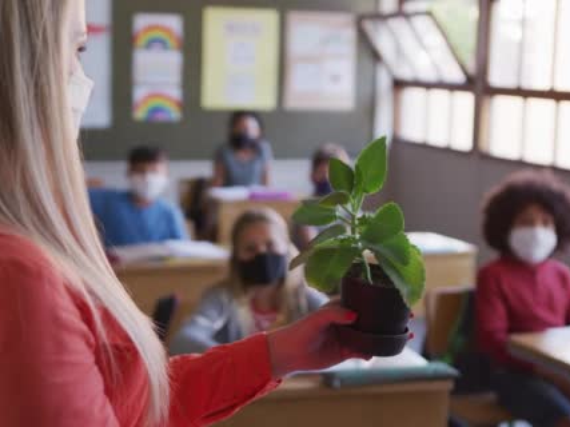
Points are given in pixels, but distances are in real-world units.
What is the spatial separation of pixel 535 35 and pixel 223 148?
2650 millimetres

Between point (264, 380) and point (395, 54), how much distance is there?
25.4ft

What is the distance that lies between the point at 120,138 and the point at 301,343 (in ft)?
23.2

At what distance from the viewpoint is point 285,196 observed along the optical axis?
6520 mm

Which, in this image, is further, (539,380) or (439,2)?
(439,2)

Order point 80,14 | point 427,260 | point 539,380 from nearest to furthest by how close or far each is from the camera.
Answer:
point 80,14, point 539,380, point 427,260

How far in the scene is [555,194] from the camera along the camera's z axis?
3907mm

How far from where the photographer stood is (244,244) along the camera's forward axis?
3454 mm

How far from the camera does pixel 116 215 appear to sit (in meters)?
5.18

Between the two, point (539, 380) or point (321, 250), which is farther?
point (539, 380)

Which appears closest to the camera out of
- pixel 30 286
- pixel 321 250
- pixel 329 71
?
pixel 30 286

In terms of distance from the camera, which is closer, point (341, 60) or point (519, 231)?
point (519, 231)

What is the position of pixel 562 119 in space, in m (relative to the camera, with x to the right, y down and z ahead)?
(1.87, -0.63, 6.22)

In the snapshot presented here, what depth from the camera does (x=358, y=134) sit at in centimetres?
890

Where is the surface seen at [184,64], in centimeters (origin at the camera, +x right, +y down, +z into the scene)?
(-89, -132, 816)

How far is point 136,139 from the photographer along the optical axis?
8105 mm

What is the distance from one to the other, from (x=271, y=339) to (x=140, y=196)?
4128mm

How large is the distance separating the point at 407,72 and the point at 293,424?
20.7ft

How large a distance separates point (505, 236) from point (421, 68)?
4.63m

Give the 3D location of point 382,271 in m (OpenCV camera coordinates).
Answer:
(0.13, 0.08, 1.23)

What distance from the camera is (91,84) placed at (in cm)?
103

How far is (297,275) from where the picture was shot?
3.46 meters

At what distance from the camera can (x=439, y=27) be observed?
25.1 ft
